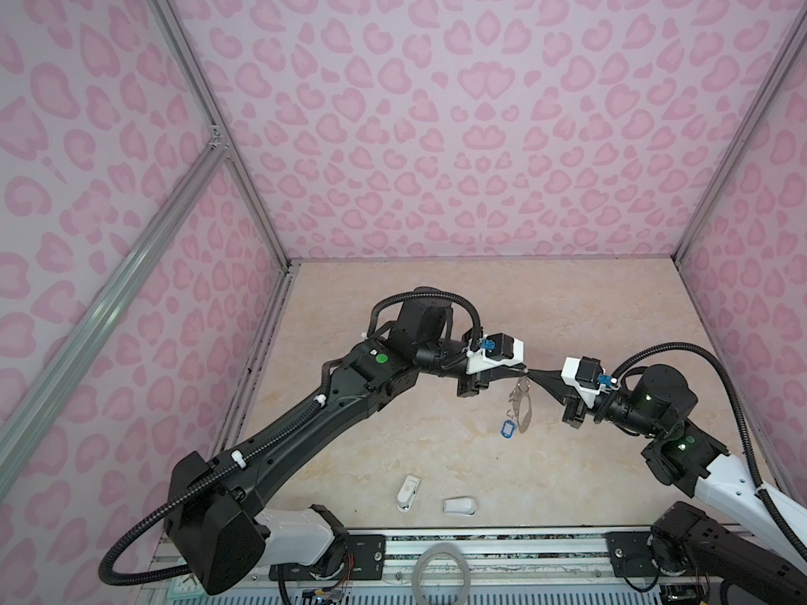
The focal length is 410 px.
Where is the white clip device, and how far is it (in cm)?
(407, 495), 78.4 cm
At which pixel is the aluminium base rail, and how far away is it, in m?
(530, 565), 0.743 m
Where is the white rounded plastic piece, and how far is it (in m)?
(458, 506), 0.786 m
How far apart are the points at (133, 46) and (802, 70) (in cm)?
123.8
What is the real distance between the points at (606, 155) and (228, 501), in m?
1.000
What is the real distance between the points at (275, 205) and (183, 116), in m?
0.303
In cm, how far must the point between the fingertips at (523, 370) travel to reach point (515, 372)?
2.8
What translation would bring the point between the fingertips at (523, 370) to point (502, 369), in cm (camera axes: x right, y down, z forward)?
-3.8, -0.9, -4.0
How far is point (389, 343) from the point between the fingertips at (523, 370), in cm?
22.3
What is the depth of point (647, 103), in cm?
91.5
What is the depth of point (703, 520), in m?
0.648
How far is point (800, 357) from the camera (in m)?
0.850
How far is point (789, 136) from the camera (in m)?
0.856
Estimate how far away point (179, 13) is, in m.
0.775
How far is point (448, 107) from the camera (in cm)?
92.5
